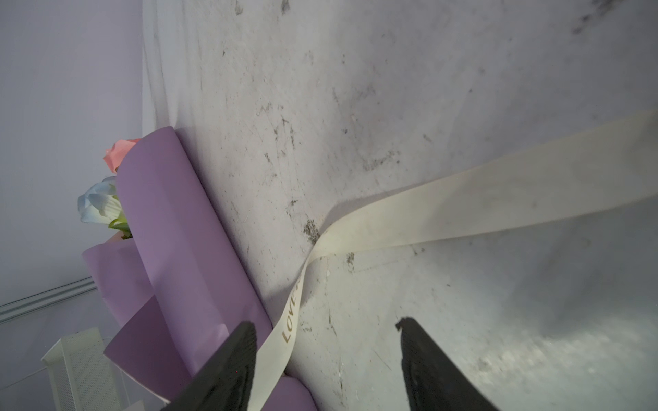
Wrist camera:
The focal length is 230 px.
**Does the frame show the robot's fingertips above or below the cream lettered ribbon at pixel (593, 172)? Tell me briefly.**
The robot's fingertips appear below the cream lettered ribbon at pixel (593, 172) in the frame.

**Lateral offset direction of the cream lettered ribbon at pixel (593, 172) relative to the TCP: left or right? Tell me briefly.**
My answer: right.

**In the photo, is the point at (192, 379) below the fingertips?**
Yes.

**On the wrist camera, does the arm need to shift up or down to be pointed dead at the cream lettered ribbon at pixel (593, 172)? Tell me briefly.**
Looks like up.

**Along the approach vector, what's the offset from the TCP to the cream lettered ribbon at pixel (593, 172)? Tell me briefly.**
Still 7 mm.

